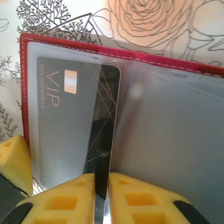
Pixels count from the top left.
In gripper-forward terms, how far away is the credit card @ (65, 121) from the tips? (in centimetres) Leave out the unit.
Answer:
2.3
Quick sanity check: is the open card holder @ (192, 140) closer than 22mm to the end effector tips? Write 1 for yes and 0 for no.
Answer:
0
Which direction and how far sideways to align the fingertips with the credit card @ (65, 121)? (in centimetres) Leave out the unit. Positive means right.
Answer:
-2.0
